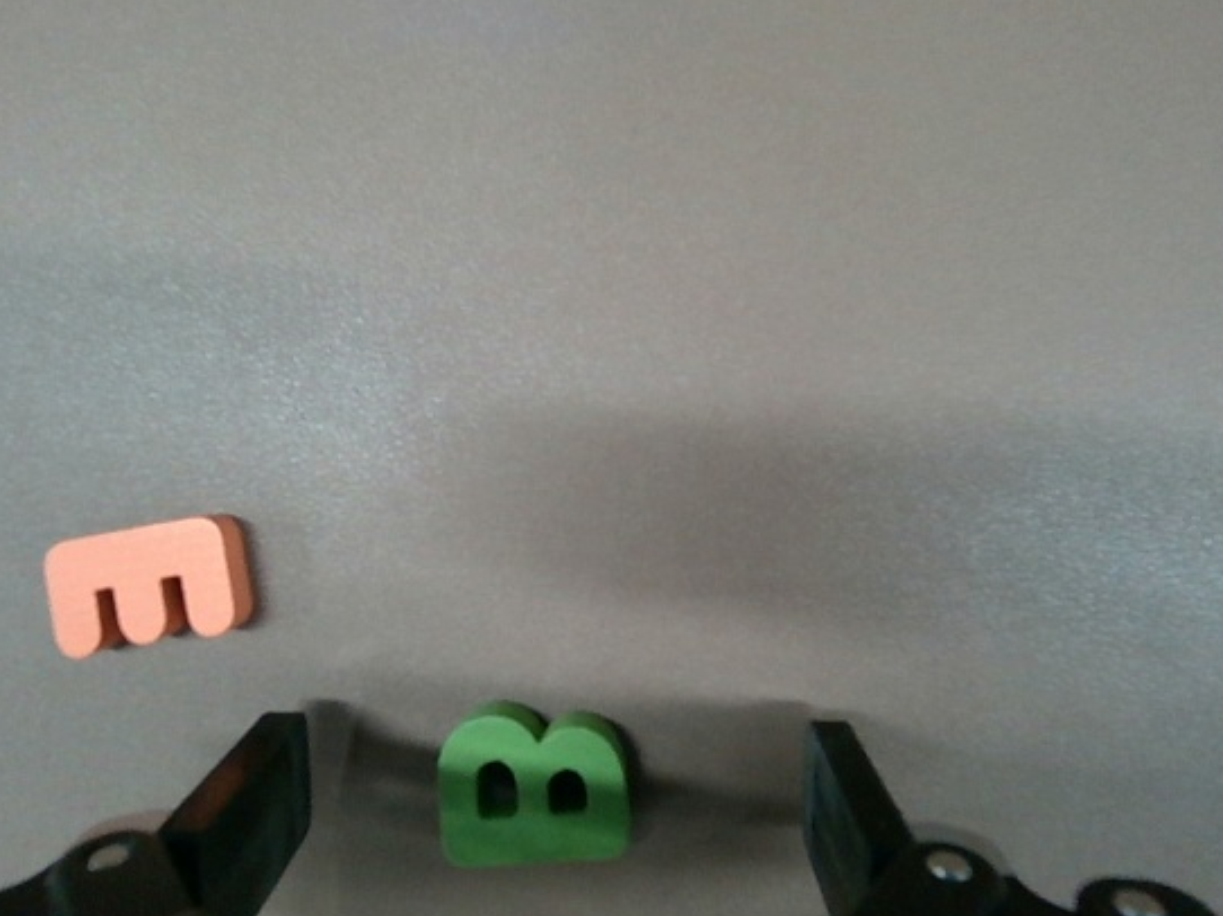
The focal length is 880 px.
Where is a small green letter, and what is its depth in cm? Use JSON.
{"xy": [531, 795], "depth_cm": 14.5}
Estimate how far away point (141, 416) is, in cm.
15.5
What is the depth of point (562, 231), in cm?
15.3
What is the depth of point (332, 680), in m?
0.154
